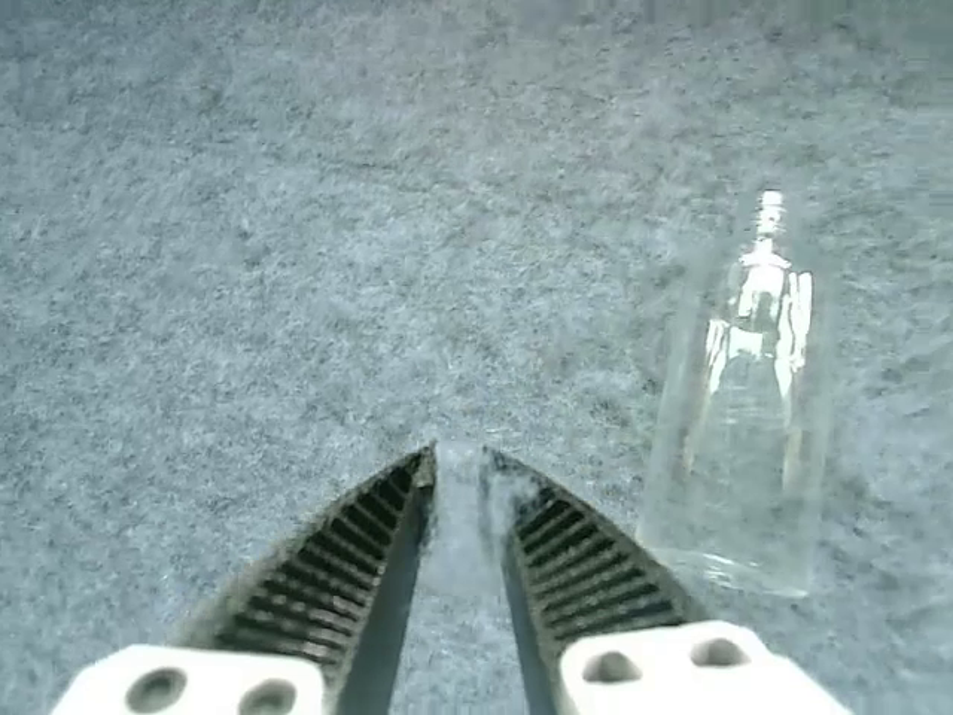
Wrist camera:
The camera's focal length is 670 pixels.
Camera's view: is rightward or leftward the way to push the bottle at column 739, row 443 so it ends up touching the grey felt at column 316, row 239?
leftward
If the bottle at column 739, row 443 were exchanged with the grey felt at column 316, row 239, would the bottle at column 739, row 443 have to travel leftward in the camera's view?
yes
